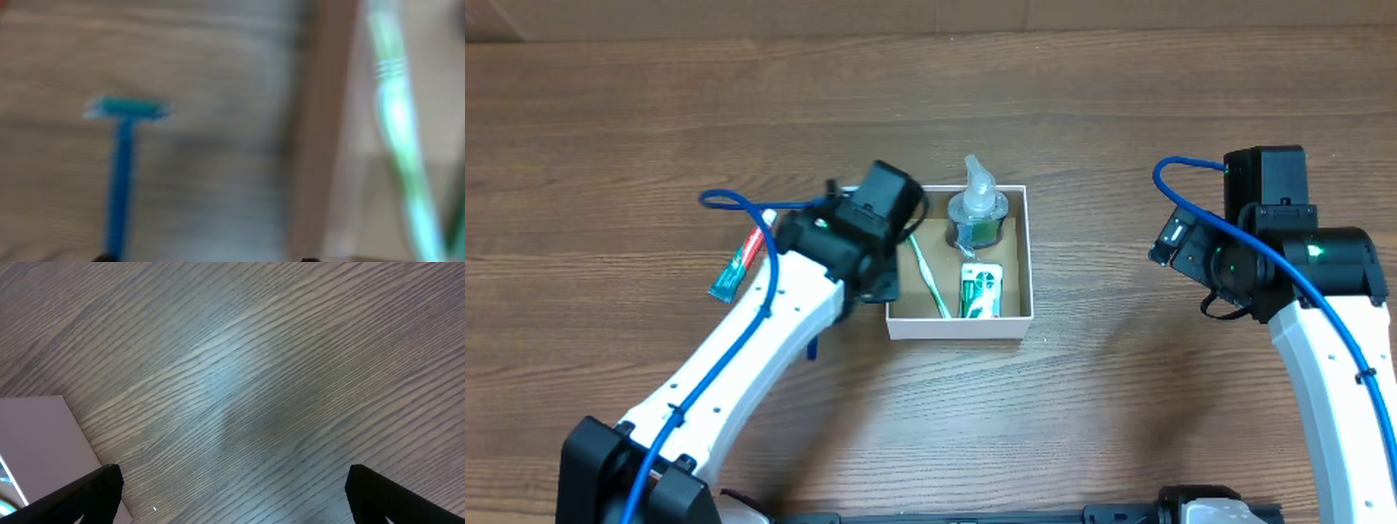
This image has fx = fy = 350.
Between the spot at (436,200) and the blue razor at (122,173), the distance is 19.6 cm.
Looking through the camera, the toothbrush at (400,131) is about 21.1 cm away.
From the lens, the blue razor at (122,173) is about 22.0 cm away.
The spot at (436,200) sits 21.5 cm from the camera.
